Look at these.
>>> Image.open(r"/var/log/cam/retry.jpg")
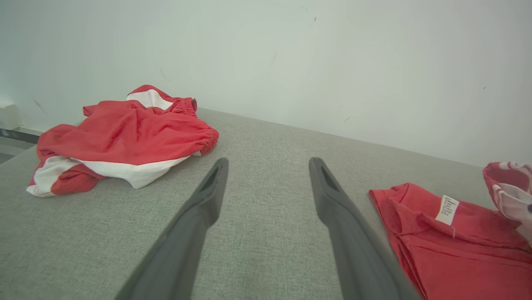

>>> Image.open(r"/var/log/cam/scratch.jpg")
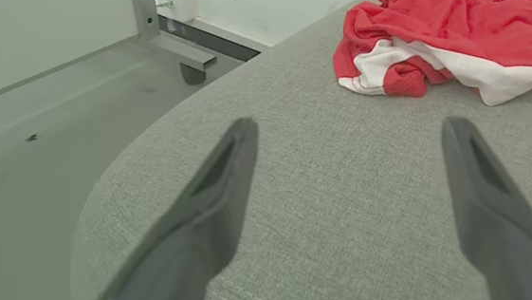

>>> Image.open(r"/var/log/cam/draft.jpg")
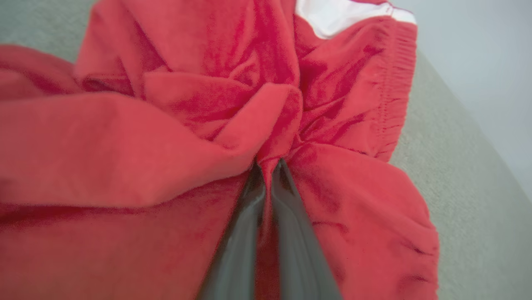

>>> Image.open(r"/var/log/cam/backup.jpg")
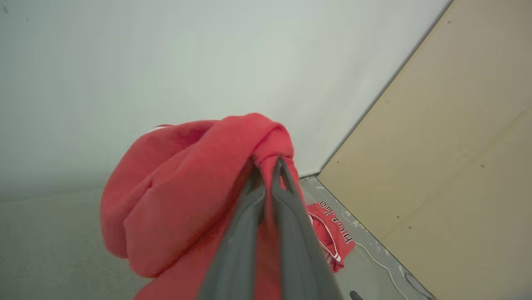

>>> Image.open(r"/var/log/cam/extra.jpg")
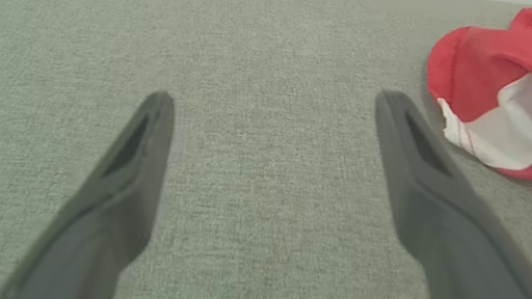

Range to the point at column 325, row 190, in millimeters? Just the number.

237

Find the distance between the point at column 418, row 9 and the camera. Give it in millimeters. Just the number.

418

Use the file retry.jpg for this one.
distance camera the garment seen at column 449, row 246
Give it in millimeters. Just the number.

222

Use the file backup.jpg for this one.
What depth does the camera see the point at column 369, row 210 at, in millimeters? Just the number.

1028

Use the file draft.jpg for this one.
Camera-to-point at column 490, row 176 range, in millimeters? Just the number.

209

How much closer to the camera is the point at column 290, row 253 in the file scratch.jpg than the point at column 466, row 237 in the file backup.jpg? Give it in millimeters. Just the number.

507

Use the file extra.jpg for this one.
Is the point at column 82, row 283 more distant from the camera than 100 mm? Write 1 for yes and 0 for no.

0

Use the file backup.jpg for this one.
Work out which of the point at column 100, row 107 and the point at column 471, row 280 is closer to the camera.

point at column 100, row 107

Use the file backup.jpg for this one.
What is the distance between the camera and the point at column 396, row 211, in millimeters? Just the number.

946

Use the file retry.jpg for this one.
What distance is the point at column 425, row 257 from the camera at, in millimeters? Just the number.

211

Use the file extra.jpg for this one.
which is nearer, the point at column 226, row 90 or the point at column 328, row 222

point at column 328, row 222

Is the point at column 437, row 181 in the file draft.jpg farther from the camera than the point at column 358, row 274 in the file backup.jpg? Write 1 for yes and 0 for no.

0

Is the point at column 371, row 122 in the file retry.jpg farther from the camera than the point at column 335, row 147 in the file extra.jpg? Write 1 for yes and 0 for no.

1

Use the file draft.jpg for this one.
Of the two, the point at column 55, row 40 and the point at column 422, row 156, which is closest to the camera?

point at column 55, row 40

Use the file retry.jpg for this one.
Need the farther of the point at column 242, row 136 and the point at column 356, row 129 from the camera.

point at column 356, row 129

